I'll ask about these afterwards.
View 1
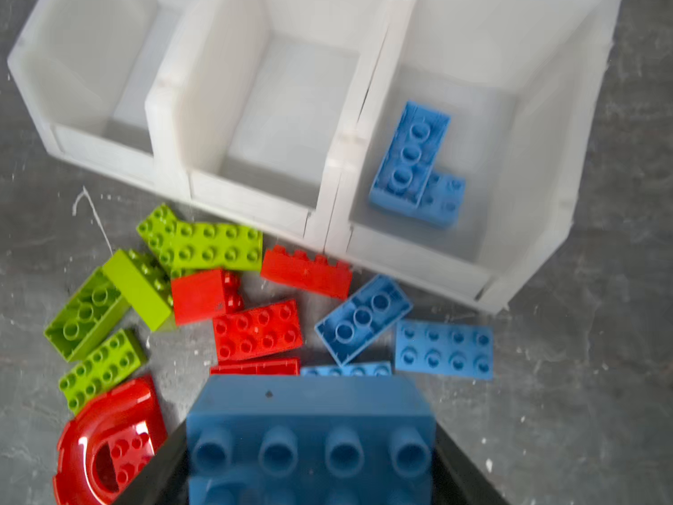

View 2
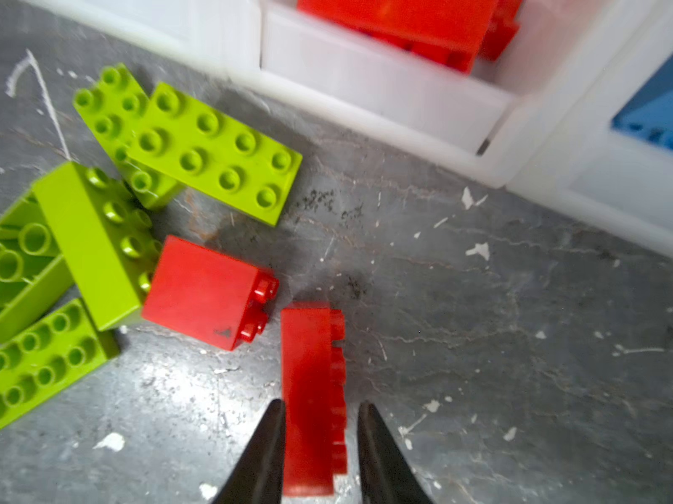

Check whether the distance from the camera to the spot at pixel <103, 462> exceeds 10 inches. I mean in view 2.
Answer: no
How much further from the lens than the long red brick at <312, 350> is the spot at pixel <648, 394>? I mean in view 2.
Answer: 1.2 inches
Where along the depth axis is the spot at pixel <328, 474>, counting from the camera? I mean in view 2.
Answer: 3.9 inches
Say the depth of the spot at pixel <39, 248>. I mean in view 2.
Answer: 4.8 inches
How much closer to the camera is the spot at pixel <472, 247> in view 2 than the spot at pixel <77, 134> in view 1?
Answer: 3.0 inches
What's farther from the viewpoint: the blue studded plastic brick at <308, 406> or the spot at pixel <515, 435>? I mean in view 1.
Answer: the spot at pixel <515, 435>
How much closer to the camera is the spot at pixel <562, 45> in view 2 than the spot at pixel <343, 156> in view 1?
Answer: 3.3 inches
